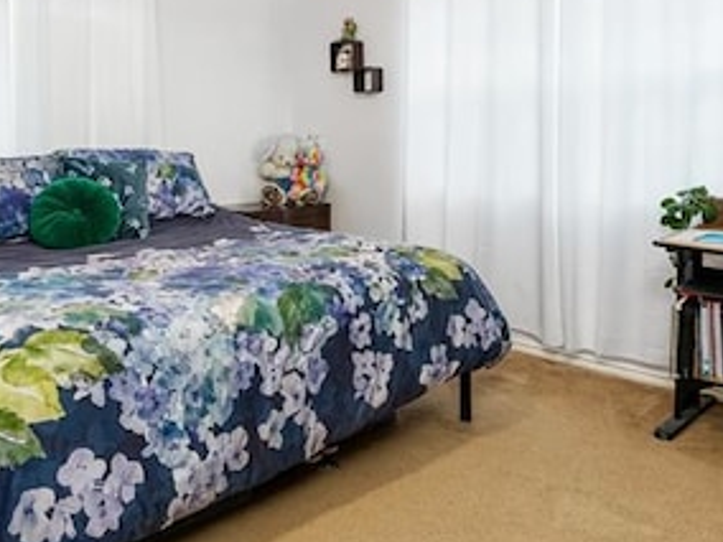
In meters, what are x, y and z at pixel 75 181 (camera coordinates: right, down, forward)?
(-1.23, -0.38, 2.94)

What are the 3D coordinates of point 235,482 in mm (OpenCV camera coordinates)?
(-361, 573, 2052)

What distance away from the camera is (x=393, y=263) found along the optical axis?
104 inches

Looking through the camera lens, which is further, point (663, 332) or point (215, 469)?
point (663, 332)

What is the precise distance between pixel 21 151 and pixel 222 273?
5.70 feet

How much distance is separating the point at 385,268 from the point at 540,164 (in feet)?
5.01

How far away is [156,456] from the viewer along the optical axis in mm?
1807

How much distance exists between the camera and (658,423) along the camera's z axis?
10.2 ft

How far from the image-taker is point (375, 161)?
14.8ft

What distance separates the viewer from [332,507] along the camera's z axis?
2.36 metres

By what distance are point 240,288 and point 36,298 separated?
59cm

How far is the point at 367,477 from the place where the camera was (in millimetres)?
2560

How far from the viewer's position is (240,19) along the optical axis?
447cm

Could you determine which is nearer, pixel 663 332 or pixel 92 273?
pixel 92 273

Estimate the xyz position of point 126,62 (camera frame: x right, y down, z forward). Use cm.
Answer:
(-132, -116, 377)

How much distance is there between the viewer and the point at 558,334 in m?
3.83

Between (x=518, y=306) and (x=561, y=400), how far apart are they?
0.76 meters

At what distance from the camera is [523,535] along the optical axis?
227 centimetres

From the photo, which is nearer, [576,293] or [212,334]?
[212,334]

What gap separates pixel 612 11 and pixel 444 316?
5.79 ft

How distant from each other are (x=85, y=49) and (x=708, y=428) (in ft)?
11.0

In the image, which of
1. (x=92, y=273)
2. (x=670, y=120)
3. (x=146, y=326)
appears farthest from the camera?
(x=670, y=120)

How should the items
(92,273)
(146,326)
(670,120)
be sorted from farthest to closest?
(670,120), (92,273), (146,326)
